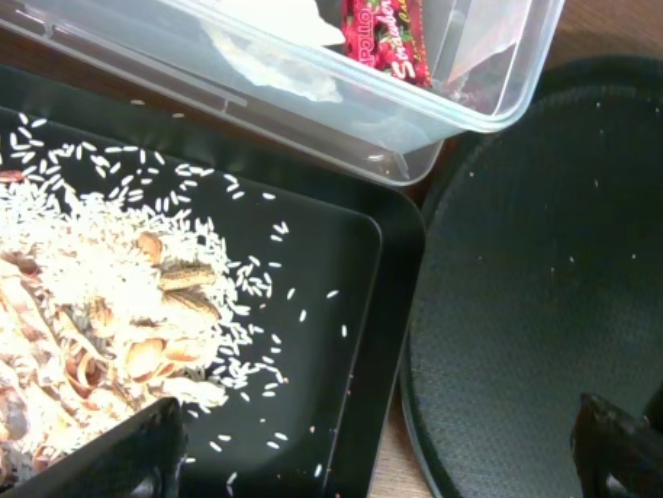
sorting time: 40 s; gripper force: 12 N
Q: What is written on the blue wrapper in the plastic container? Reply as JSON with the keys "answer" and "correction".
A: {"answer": null, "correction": "The wrapper in the plastic container is red, not blue."}
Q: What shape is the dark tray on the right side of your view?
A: Round
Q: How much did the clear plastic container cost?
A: I can't tell what the container cost from a photo.
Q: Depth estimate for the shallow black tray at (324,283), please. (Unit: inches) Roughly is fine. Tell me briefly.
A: Approximately 10 in.
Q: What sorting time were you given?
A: The sorting time I was given is 40 s.
